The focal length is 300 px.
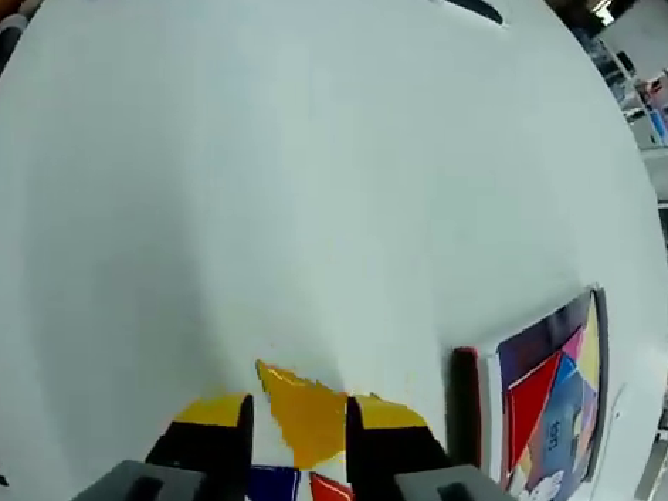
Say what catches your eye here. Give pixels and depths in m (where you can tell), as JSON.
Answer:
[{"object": "yellow triangle", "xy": [305, 420], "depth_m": 0.118}, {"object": "big white table", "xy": [265, 171], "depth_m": 0.136}, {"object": "pattern sheet", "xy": [549, 405]}]

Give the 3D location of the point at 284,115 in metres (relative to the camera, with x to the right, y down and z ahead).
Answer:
(-0.024, -0.071, 0.145)

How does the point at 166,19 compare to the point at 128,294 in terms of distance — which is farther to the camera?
the point at 166,19

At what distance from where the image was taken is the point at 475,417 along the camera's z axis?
0.414 feet

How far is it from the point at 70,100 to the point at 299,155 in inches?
6.02

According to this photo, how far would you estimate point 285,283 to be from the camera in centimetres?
12.8

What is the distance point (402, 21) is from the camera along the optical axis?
0.636ft

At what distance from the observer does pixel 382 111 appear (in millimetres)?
162

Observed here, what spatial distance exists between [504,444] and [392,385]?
8.2 cm

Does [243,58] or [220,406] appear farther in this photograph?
[243,58]

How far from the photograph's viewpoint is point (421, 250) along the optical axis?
0.150 meters

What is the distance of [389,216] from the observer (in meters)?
0.148

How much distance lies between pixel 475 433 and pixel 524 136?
0.723ft

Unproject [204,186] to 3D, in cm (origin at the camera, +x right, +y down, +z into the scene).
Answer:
(-5.9, -3.0, 12.7)

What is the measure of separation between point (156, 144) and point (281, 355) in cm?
11.9

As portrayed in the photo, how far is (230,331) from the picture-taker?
0.118m

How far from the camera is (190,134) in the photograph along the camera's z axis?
0.425ft

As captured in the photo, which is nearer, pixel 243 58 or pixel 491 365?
pixel 491 365
